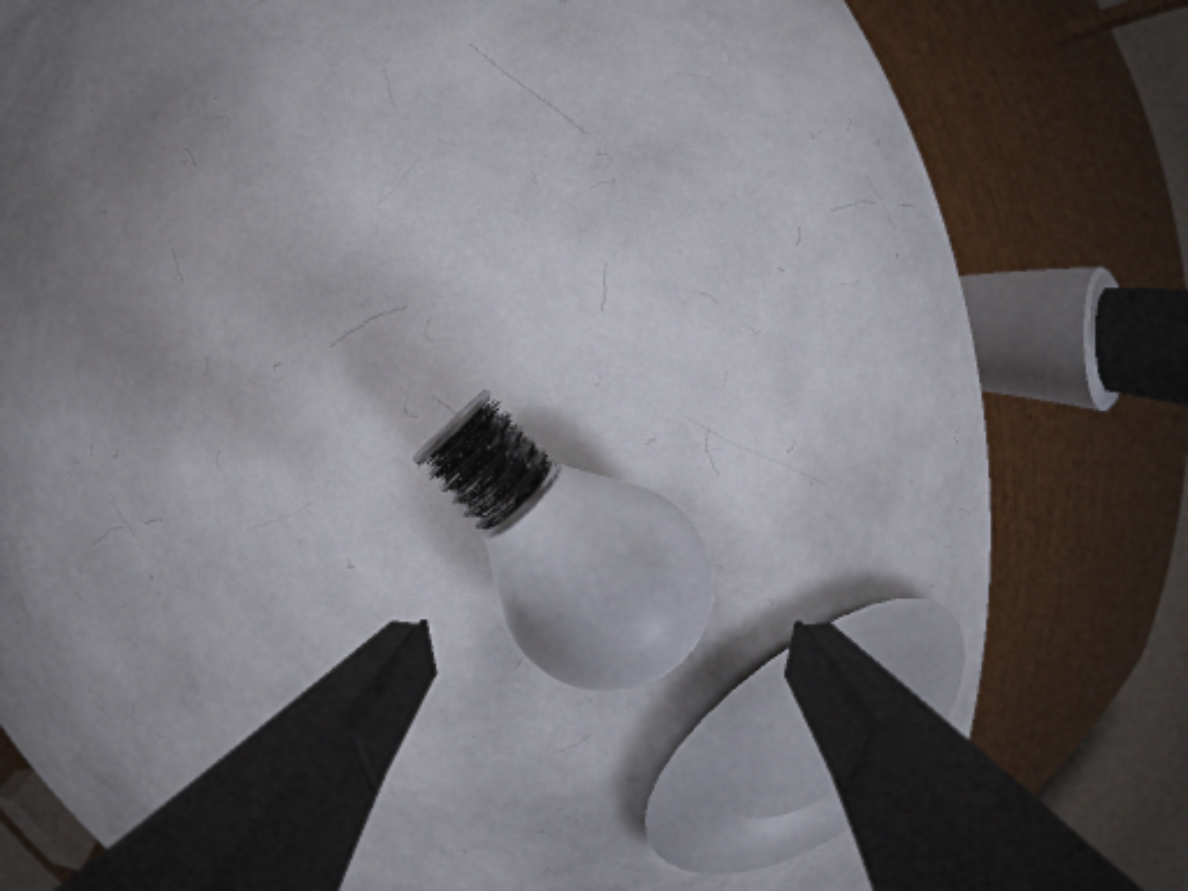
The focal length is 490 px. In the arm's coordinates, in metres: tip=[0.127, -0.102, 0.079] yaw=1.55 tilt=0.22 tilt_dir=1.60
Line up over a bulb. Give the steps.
Bulb: at (576, 555)
Spot straight below the gripper: (593, 611)
Error right in the picture ≈ -0.002 m
Error up in the picture ≈ 0.011 m
Picture right, in the arm's axes = (cos(yaw), sin(yaw)) = (cos(1.55), sin(1.55)) = (0.021, 1.000)
Picture up, in the arm's axes = (-sin(yaw), cos(yaw)) = (-1.000, 0.021)
Move = error right × picture right + error up × picture up = -0.002 × (0.021, 1.000) + 0.011 × (-1.000, 0.021) = (-0.011, -0.002) m
Target = tip + move = (0.127, -0.102) + (-0.011, -0.002) = (0.116, -0.104) m
Length of the move = √((-0.011)² + (-0.002)²) = 0.011 m
Lined up to begin with (within 0.02 m)? 0.011 < 0.02, so yes
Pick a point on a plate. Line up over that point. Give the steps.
Plate: at (769, 755)
Spot straight below the gripper: (593, 611)
Error right in the picture ≈ 0.093 m
Error up in the picture ≈ -0.125 m
Picture right, in the arm's axes = (cos(yaw), sin(yaw)) = (cos(1.55), sin(1.55)) = (0.021, 1.000)
Picture up, in the arm's axes = (-sin(yaw), cos(yaw)) = (-1.000, 0.021)
Move = error right × picture right + error up × picture up = 0.093 × (0.021, 1.000) + (-0.125) × (-1.000, 0.021) = (0.127, 0.090) m
Target = tip + move = (0.127, -0.102) + (0.127, 0.090) = (0.254, -0.012) m
Length of the move = √(0.127² + 0.090²) = 0.156 m
Lined up to begin with (within 0.02 m)? 0.156 ≥ 0.02, so no
